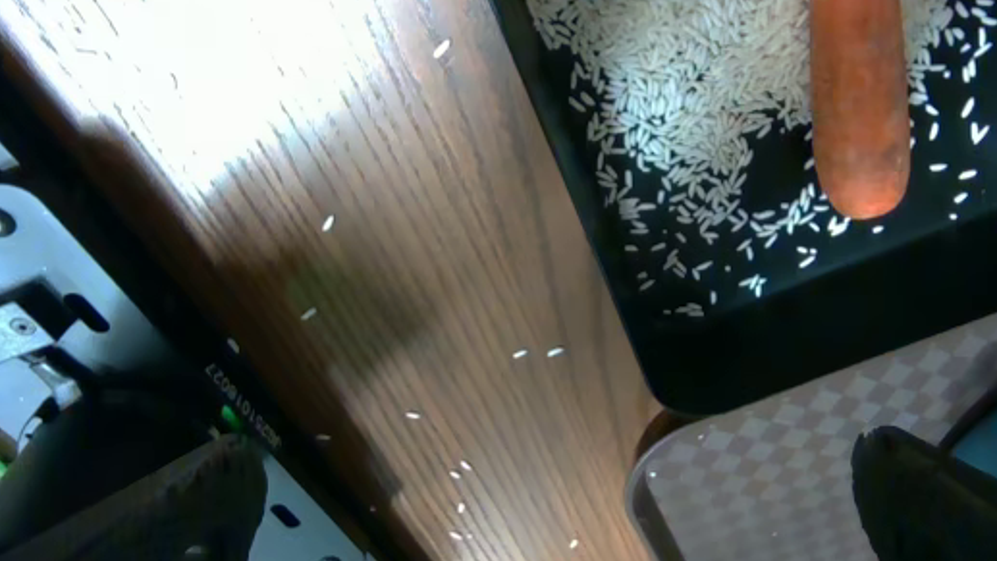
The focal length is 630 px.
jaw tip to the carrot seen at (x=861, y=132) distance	14.8 centimeters
